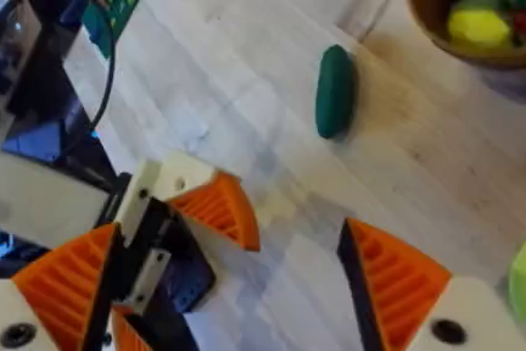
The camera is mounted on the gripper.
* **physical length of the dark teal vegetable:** 0.09 m.
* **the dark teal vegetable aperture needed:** 0.04 m.
